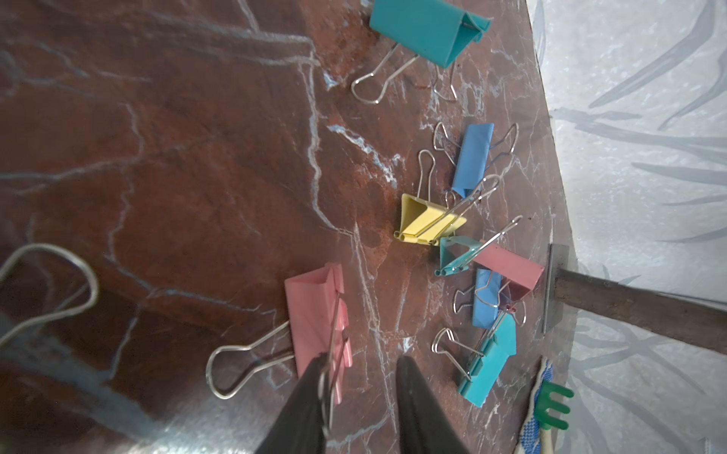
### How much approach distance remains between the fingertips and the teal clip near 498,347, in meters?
0.089 m.

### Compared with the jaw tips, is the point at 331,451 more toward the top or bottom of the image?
The point at 331,451 is closer to the bottom edge than the jaw tips.

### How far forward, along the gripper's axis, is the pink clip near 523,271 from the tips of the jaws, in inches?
4.1 in along the approach axis.

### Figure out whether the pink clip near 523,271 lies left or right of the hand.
Looks like right.

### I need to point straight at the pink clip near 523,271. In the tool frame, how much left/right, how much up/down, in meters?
To center the pink clip near 523,271 on the tool axis, the gripper moves 0.130 m to the right and 0.036 m down.

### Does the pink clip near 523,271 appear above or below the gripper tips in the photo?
In the photo, the pink clip near 523,271 is above the gripper tips.

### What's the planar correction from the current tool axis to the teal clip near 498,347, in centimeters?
The alignment correction needed for the teal clip near 498,347 in the tool frame is 11.7 cm to the right and 9.9 cm down.

